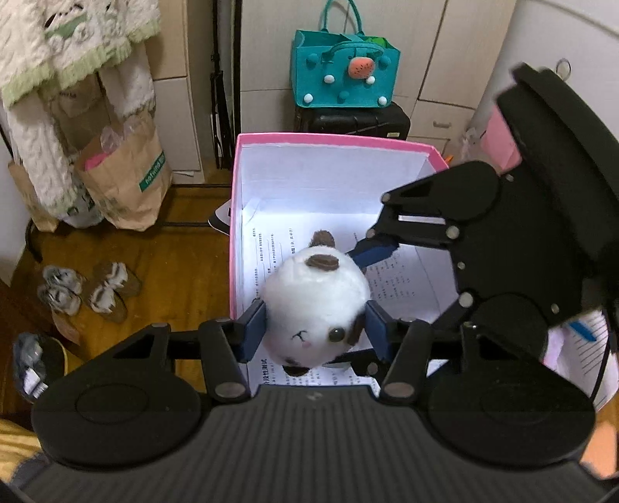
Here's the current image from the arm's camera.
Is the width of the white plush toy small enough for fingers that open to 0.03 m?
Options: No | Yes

No

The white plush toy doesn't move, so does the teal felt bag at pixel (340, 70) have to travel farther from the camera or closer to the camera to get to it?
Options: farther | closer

closer

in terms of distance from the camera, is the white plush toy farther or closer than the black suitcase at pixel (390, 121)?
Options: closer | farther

closer

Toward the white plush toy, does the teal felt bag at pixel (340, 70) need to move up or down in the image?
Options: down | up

down

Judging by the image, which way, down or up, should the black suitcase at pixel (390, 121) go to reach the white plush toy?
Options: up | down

down

